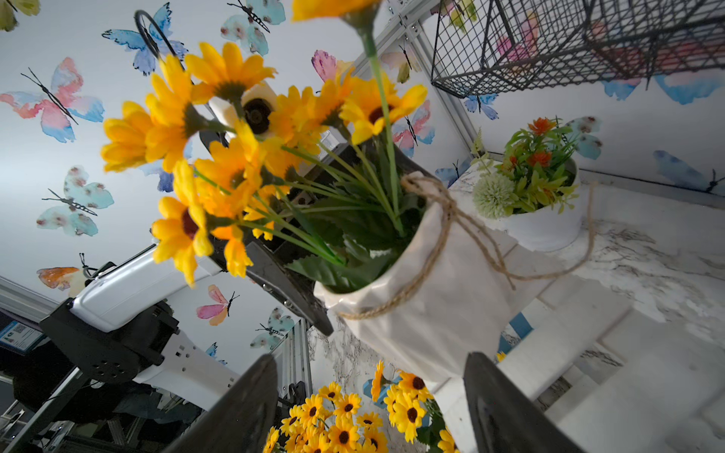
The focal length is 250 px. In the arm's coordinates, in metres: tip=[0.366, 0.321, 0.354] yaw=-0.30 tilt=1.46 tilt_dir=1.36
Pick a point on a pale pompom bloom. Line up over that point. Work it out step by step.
Pale pompom bloom: at (494, 197)
Where the gripper would land: (453, 434)
Error right in the image ≈ 0.098 m
Error up in the image ≈ 0.283 m
Image right, in the arm's axes = (cos(yaw), sin(yaw)) = (cos(-0.30), sin(-0.30)) = (0.955, -0.296)
Image up, in the arm's axes = (-sin(yaw), cos(yaw)) = (0.296, 0.955)
Move = error right * image right + error up * image up = 0.098 * (0.955, -0.296) + 0.283 * (0.296, 0.955) = (0.177, 0.241) m
Target = tip + move = (0.366, 0.321) + (0.177, 0.241) = (0.543, 0.562) m
Distance to move = sqrt(0.177^2 + 0.241^2) = 0.299 m
Lined up before moving (within 0.02 m)? 0.299 >= 0.02, so no
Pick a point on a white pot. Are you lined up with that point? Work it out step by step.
White pot: at (545, 230)
Where the gripper would land: (453, 434)
Error right in the image ≈ 0.136 m
Error up in the image ≈ 0.269 m
Image right, in the arm's axes = (cos(yaw), sin(yaw)) = (cos(-0.30), sin(-0.30)) = (0.955, -0.296)
Image up, in the arm's axes = (-sin(yaw), cos(yaw)) = (0.296, 0.955)
Move = error right * image right + error up * image up = 0.136 * (0.955, -0.296) + 0.269 * (0.296, 0.955) = (0.210, 0.217) m
Target = tip + move = (0.366, 0.321) + (0.210, 0.217) = (0.576, 0.538) m
Distance to move = sqrt(0.210^2 + 0.217^2) = 0.302 m
Lined up (within 0.02 m)? 0.302 >= 0.02, so no
